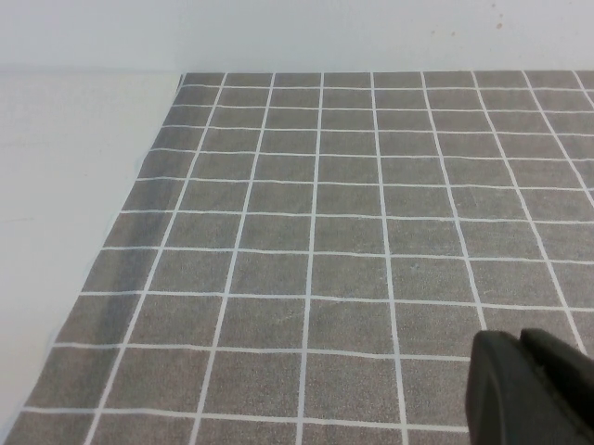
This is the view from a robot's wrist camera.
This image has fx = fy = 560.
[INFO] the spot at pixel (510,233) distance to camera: 39.4 cm
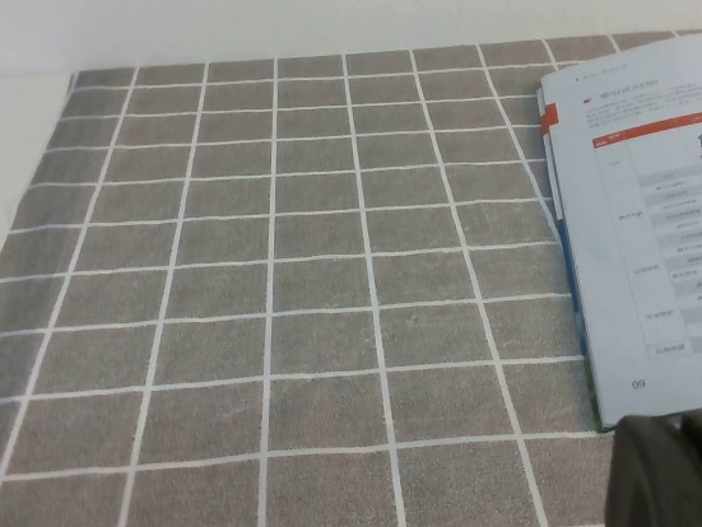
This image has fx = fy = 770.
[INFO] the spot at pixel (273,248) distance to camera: 41.4 cm
